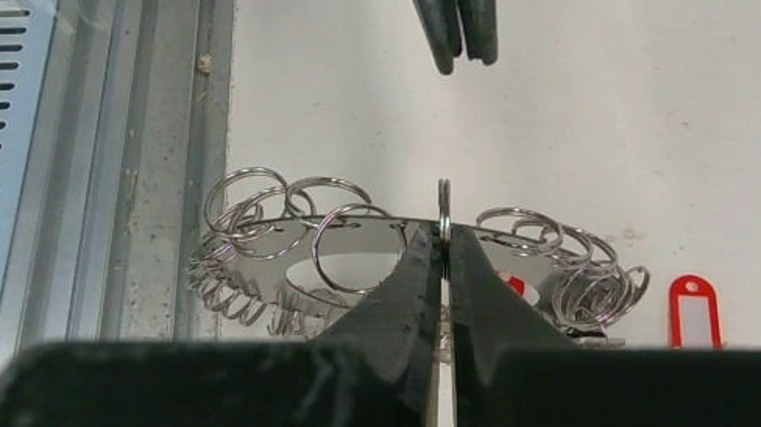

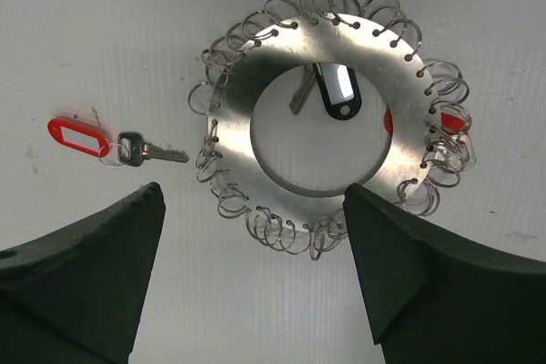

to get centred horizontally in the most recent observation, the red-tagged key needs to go right.
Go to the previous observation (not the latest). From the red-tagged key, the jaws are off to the left as seen in the photo.
